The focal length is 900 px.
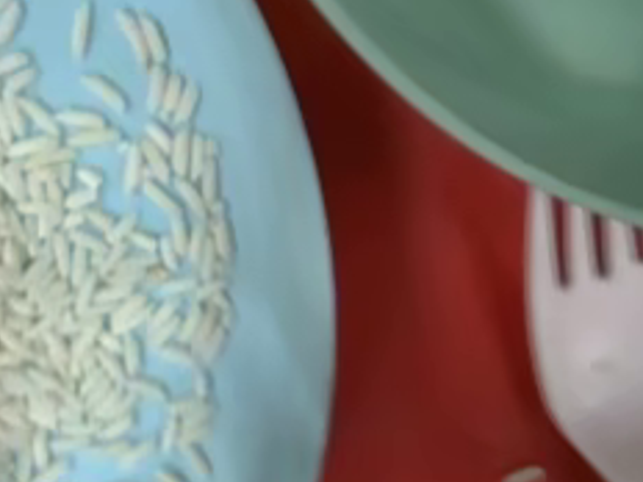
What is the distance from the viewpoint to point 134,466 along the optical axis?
140 mm

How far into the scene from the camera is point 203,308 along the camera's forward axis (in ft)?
0.434

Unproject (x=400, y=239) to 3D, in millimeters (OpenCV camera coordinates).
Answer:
(12, 0, 134)

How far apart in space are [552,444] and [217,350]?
55mm

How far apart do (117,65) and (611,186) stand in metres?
0.071

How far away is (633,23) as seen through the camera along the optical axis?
12.6cm

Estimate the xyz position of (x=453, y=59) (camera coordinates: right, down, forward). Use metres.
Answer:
(0.016, -0.022, 0.107)

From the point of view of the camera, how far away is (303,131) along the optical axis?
0.416ft

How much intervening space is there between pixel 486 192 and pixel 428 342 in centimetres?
2.5

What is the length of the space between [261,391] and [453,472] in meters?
0.034

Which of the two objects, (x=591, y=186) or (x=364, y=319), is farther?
(x=364, y=319)

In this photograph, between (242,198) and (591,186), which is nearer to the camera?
(591,186)

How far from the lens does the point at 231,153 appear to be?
0.127m

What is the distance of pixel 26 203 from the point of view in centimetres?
12.7

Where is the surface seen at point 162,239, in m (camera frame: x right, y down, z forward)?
(-0.022, 0.000, 0.130)

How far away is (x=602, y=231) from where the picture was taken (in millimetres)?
129

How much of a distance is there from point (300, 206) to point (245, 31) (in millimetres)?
25

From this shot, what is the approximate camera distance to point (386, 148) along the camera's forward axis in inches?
5.12

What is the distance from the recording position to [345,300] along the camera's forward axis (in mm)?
136

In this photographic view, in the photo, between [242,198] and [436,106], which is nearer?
[436,106]
